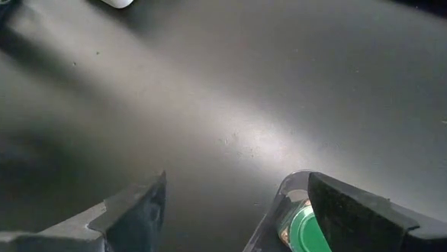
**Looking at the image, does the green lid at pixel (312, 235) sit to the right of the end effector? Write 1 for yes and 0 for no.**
1

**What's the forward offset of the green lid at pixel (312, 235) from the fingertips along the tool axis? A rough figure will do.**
0.04 m

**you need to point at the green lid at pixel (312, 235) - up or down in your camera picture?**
down

